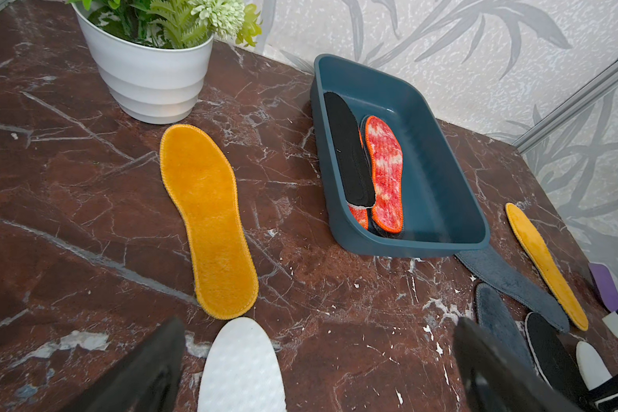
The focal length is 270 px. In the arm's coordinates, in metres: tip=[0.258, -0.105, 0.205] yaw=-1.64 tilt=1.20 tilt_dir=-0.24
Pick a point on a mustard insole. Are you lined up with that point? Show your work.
Mustard insole: pixel (206, 209)
Going straight down, the gripper lands at: (233, 384)
Gap right in the picture ≈ -0.062 m
Gap up in the picture ≈ 0.151 m
Picture right, in the arm's axes = (cos(yaw), sin(yaw)) = (cos(-1.64), sin(-1.64)) = (-0.069, -0.998)
Picture up, in the arm's axes = (-sin(yaw), cos(yaw)) = (0.998, -0.069)
Move = gap right · picture right + gap up · picture up = -0.062 · (-0.069, -0.998) + 0.151 · (0.998, -0.069) = (0.155, 0.051) m
Goal = tip + move = (0.258, -0.105) + (0.155, 0.051) = (0.413, -0.054) m
Distance to move = √(0.155² + 0.051²) = 0.163 m
Lined up (within 0.02 m)? 0.163 ≥ 0.02, so no
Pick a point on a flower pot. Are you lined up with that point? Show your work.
Flower pot: pixel (149, 78)
Going straight down, the gripper lands at: (233, 384)
Gap right in the picture ≈ -0.147 m
Gap up in the picture ≈ 0.233 m
Picture right, in the arm's axes = (cos(yaw), sin(yaw)) = (cos(-1.64), sin(-1.64)) = (-0.069, -0.998)
Picture up, in the arm's axes = (-sin(yaw), cos(yaw)) = (0.998, -0.069)
Move = gap right · picture right + gap up · picture up = -0.147 · (-0.069, -0.998) + 0.233 · (0.998, -0.069) = (0.243, 0.131) m
Goal = tip + move = (0.258, -0.105) + (0.243, 0.131) = (0.501, 0.026) m
Distance to move = √(0.243² + 0.131²) = 0.276 m
Lined up (within 0.02 m)? 0.276 ≥ 0.02, so no
